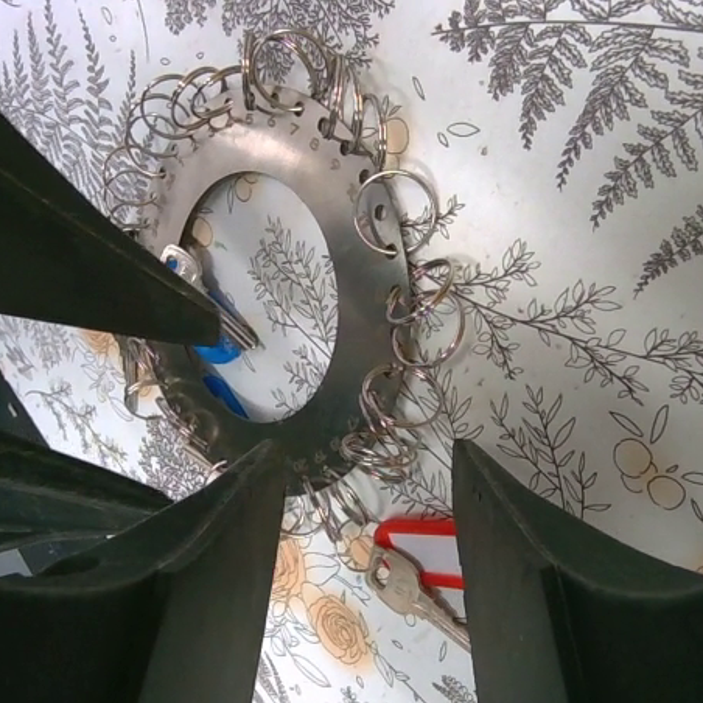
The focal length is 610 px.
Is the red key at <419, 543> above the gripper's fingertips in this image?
no
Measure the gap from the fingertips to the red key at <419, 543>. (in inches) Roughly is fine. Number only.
2
